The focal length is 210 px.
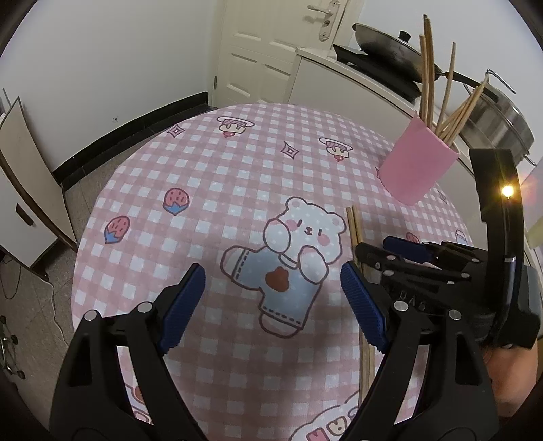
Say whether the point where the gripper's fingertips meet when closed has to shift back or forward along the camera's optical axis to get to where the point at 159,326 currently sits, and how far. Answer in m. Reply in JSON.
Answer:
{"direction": "back", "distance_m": 0.068}

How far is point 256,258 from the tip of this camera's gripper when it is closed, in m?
0.040

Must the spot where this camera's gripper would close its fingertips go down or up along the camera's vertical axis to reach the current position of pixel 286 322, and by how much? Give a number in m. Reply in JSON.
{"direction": "down", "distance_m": 0.051}

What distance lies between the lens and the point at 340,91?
1.504 ft

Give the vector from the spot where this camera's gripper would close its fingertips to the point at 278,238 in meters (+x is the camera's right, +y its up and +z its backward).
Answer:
(0.005, 0.009, -0.053)

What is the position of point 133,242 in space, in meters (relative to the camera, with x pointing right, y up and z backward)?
(-0.119, -0.029, -0.150)

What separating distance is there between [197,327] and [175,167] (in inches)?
6.27

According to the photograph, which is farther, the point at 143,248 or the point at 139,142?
the point at 139,142

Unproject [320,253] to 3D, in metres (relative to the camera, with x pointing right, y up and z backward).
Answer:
(0.043, -0.040, -0.183)

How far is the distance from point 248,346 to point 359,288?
0.301 feet

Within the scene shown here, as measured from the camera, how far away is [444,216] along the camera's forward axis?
262 mm

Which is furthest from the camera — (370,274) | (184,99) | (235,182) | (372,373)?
(184,99)

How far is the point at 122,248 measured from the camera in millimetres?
144

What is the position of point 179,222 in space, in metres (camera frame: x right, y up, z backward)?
(-0.081, -0.012, -0.171)

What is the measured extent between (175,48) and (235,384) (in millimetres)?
1575

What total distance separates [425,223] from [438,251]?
11.9 cm

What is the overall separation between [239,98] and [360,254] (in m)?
1.432

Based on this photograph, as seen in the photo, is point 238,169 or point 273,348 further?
point 238,169

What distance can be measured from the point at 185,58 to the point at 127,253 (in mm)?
1506

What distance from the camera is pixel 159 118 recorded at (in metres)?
1.281

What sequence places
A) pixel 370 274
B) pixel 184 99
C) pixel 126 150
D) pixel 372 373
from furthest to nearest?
1. pixel 184 99
2. pixel 126 150
3. pixel 370 274
4. pixel 372 373

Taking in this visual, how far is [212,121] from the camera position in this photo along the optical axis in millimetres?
266

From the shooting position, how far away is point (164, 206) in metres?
0.176

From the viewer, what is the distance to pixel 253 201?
0.201 meters

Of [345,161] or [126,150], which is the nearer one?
[345,161]

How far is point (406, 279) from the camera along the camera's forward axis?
0.106 metres

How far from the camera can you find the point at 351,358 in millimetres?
130
